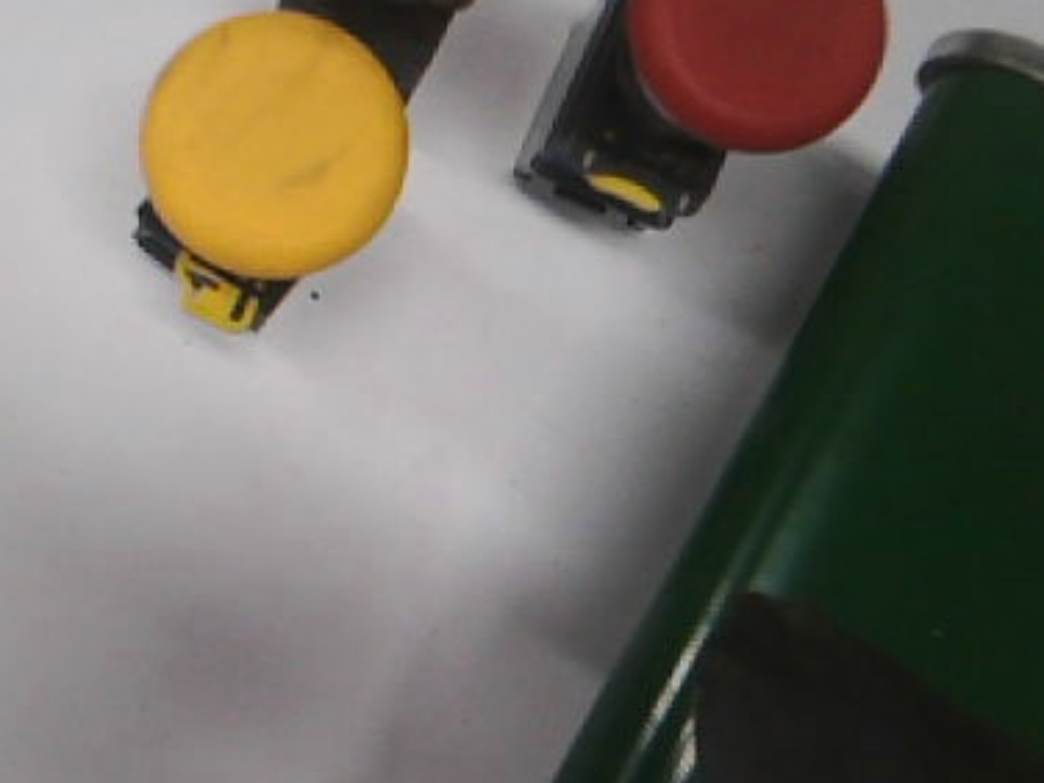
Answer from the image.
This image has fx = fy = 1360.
Measure the yellow button at [276, 120] to the red button at [756, 23], straight line. I need it in millimeters. Roughly is fine. ~71 millimeters
Does the yellow button at [276, 120] fit in 70 millimeters of space side to side? Yes.
distance from camera to the red button at [756, 23]? I need it in millimeters. Roughly is fine. Looks like 198 millimeters.
I want to know how far the yellow button at [276, 120] is from the camera. I need it in millimeters. Roughly is fine. Around 190 millimeters.
